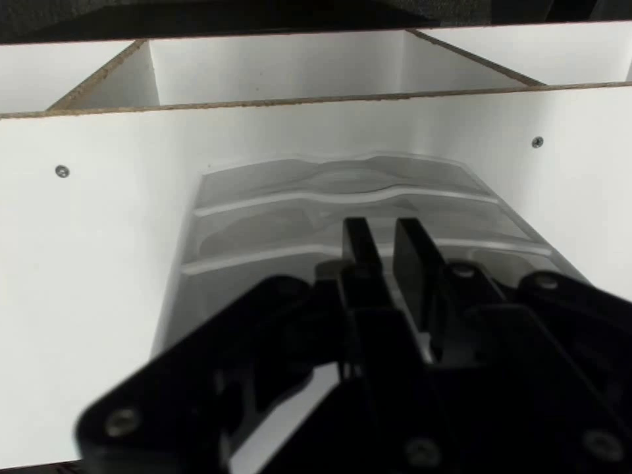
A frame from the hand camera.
How far from the camera would you say the point at <395, 41> is?
Answer:
56.0 cm.
Is the point at <133, 147> more than 20 cm from where the picture was taken? Return a boolean.
Answer:
True
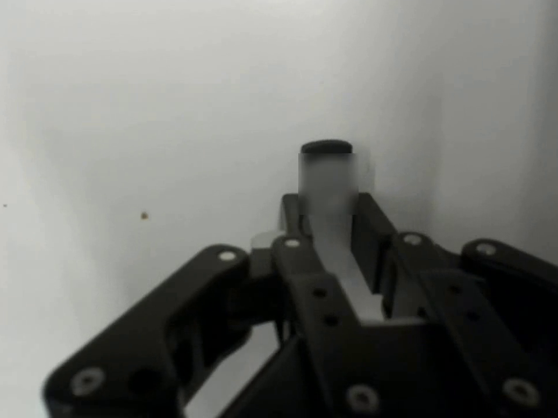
How far from the camera would you say the point at <295, 109> is?
Answer:
16.3 cm.
Is the point at <515, 36> more than 20 cm from where the picture was taken? Return a boolean.
Answer:
False
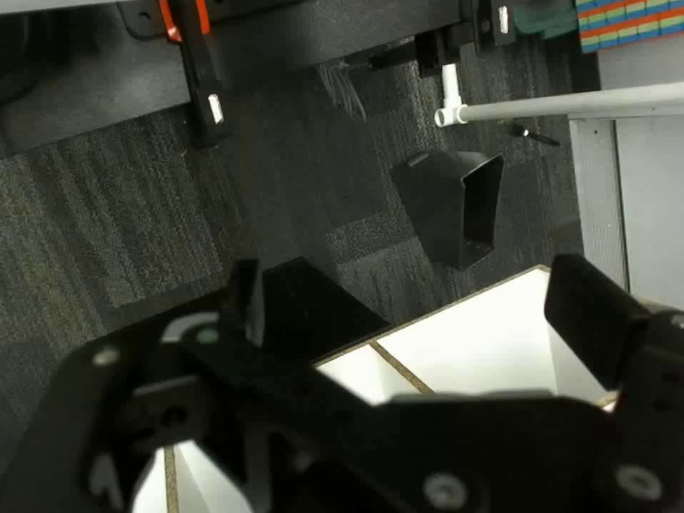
How far from the camera would you say the dark bin at <445, 206> is?
Answer:
112.4 cm.
Is the point at <89, 212> more than 47 cm from where the picture was taken? Return a boolean.
Answer:
True
